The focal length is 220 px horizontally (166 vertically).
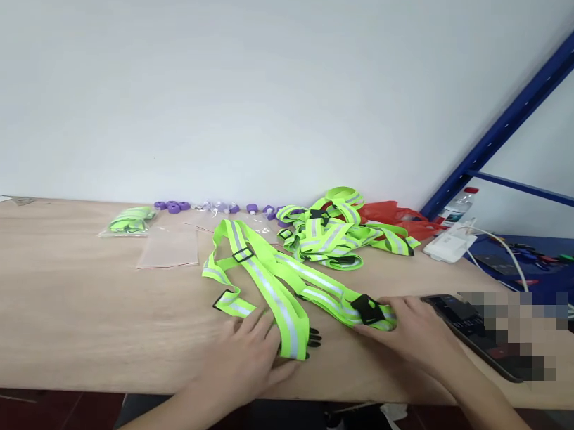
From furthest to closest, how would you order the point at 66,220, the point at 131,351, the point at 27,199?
the point at 27,199, the point at 66,220, the point at 131,351

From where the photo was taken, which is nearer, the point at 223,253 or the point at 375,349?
the point at 375,349

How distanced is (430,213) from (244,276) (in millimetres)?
742

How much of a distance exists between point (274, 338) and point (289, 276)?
0.17 m

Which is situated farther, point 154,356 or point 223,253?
point 223,253

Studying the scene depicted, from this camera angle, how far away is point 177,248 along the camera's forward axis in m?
0.48

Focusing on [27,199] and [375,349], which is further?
[27,199]

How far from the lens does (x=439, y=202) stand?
2.805 ft

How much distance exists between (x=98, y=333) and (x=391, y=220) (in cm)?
85.3

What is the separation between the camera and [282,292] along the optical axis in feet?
1.34

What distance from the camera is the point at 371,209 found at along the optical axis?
30.81 inches

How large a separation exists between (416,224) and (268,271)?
52.3cm

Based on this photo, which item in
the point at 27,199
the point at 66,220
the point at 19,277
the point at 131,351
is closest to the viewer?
the point at 131,351

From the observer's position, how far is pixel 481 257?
0.81m

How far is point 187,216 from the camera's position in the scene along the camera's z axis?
2.058 feet

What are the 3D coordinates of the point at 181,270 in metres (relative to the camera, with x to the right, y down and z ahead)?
(-0.227, 0.158, 0.422)

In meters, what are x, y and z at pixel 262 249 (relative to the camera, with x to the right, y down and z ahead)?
(-0.063, 0.111, 0.515)

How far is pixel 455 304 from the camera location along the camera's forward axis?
19.96 inches

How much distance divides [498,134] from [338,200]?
0.45 meters

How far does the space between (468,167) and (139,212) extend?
981 mm

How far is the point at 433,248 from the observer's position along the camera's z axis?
0.69 metres

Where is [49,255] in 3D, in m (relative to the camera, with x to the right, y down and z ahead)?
(-0.520, 0.118, 0.375)

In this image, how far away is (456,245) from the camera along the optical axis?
2.201ft
